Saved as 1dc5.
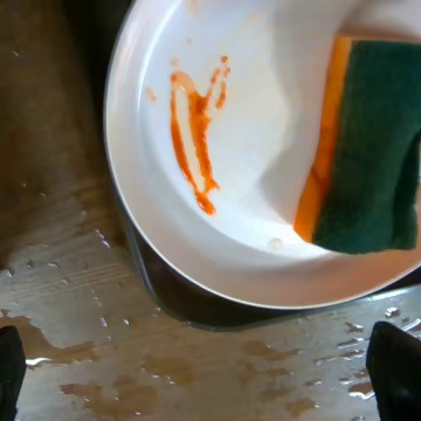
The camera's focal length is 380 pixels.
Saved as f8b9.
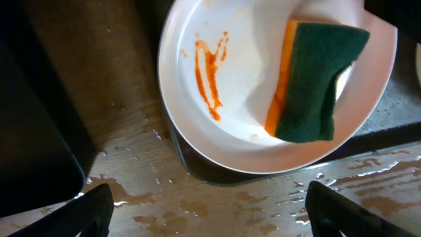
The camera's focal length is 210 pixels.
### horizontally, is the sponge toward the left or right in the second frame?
Right.

